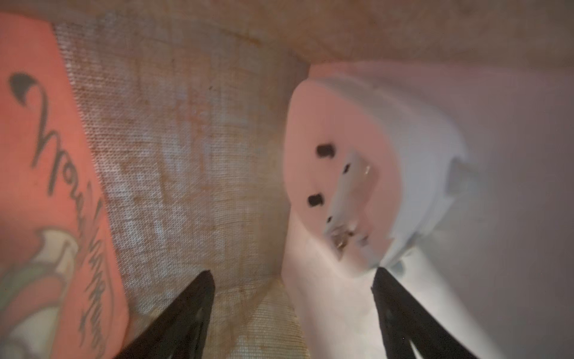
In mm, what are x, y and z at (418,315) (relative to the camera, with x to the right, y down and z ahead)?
(45, 44, 67)

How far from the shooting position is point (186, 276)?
21.9cm

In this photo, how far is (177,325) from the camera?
0.223 feet

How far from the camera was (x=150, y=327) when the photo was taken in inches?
2.57

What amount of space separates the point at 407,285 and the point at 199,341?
4.51 inches

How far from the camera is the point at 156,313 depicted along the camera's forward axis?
0.702 ft

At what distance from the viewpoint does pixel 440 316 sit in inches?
4.21

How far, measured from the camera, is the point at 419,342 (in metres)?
0.064

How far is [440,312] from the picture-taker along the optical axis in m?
0.107

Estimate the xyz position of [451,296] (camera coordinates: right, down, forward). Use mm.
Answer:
(84, 57, 102)

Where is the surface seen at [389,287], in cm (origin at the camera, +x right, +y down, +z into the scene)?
(4.2, 4.3, 8.2)

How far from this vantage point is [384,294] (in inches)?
3.33

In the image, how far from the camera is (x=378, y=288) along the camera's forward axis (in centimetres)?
9.2
